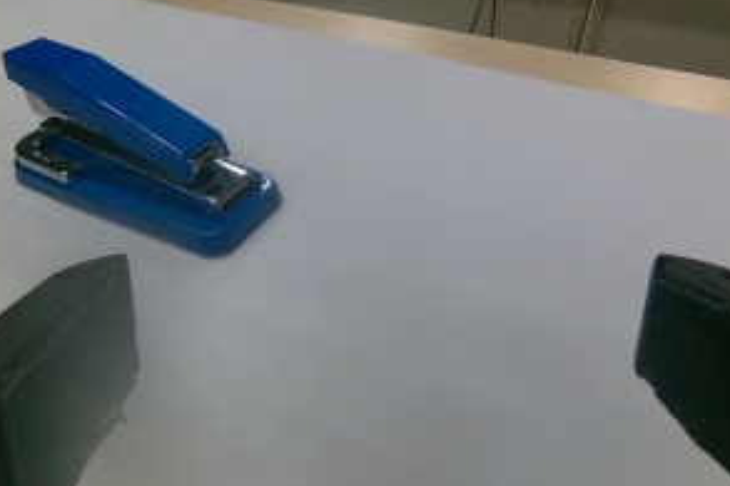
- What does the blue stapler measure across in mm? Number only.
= 59
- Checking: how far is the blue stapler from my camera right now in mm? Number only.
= 237
